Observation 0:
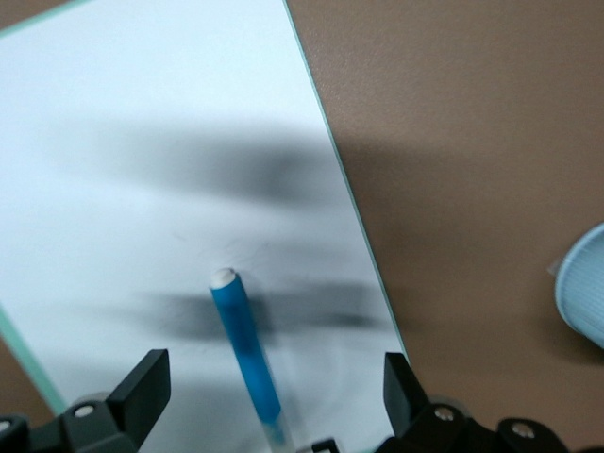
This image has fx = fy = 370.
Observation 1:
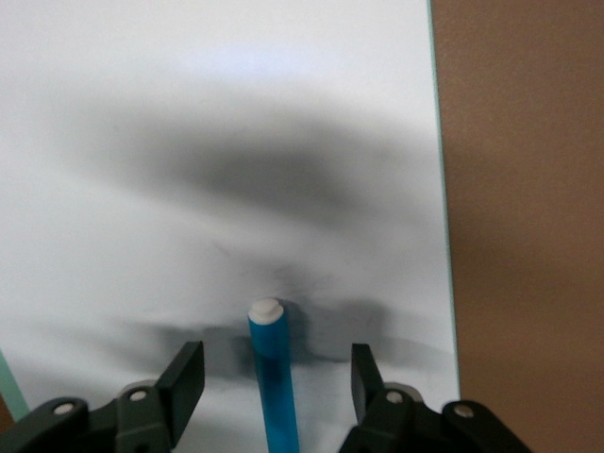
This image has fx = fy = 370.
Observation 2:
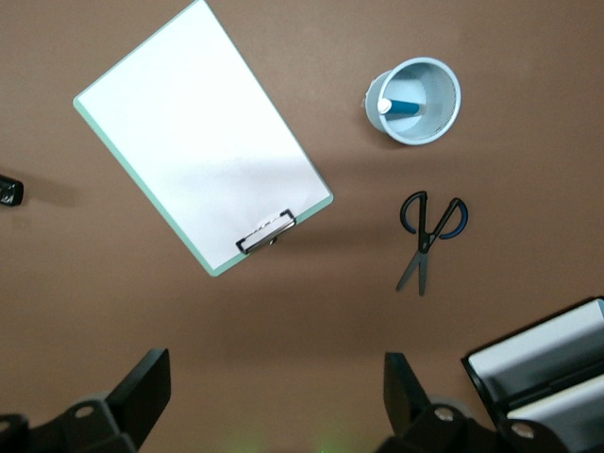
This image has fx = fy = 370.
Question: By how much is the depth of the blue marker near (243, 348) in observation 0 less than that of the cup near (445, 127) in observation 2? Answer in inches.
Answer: 7 inches

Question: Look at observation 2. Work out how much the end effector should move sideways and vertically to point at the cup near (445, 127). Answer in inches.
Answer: 7 inches to the right / 6 inches up

